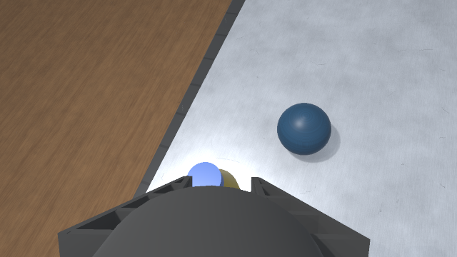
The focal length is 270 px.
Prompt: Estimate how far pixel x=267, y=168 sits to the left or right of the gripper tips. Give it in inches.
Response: right: 2.2 inches

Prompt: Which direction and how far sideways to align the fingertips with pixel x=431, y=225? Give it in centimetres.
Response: right: 22.9 centimetres

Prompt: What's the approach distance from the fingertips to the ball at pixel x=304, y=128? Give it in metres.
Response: 0.148 metres

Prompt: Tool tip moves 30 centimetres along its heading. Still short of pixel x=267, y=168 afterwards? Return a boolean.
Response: false

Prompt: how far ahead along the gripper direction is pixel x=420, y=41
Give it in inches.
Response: 11.0 inches

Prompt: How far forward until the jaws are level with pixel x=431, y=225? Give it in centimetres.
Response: 11.9 centimetres

